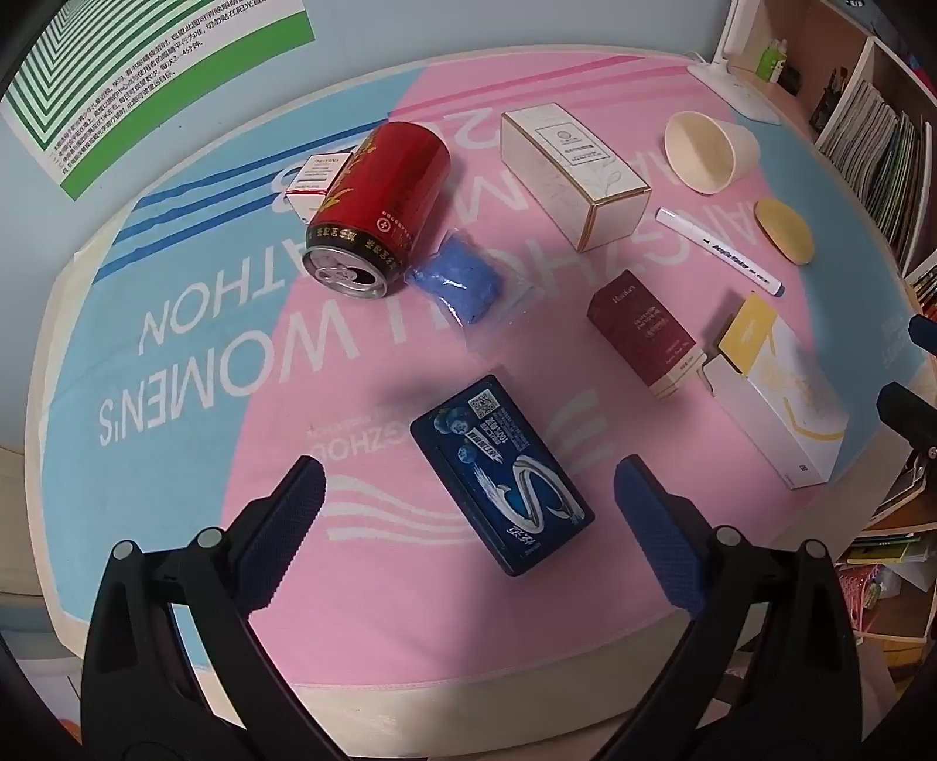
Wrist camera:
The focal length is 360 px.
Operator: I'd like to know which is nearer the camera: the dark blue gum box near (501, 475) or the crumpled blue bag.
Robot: It's the dark blue gum box.
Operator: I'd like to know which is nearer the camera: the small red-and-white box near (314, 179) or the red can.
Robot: It's the red can.
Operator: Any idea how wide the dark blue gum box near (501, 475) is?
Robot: Probably around 1.9 inches.
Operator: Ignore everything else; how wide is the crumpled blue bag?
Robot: Close to 1.7 inches.
